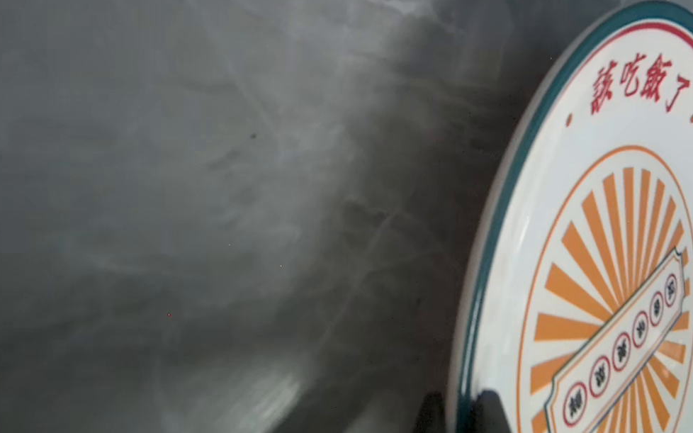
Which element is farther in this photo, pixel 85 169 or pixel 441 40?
pixel 441 40

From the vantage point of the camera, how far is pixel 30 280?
8.6cm

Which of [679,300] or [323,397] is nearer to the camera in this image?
[323,397]

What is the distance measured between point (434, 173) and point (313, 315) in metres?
0.040

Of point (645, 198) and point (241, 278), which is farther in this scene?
point (645, 198)

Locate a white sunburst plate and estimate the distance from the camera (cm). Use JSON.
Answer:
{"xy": [615, 291], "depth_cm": 13.9}

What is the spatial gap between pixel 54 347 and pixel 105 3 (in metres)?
0.051

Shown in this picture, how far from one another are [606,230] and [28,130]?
0.135 m

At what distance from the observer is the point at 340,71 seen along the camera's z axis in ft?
0.339

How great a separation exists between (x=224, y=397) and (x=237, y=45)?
61 millimetres

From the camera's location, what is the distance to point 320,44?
10.1 cm

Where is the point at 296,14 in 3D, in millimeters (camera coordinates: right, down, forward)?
(-10, -39, 98)

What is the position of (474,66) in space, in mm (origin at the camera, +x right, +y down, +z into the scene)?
(33, -37, 119)

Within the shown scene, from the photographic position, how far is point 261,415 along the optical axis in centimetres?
10.3

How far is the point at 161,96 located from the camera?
0.090 m

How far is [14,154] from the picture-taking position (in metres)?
0.084

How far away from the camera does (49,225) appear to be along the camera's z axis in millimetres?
86

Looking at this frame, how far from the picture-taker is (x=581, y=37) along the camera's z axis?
4.04 inches
